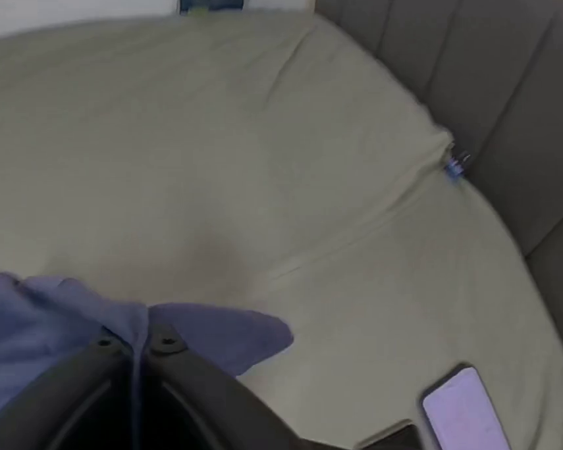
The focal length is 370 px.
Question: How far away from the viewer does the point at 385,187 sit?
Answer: 530mm

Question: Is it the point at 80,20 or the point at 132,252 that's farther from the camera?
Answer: the point at 80,20

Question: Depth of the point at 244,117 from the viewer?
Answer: 585mm

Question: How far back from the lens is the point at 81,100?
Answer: 549mm

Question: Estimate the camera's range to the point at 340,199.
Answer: 510mm

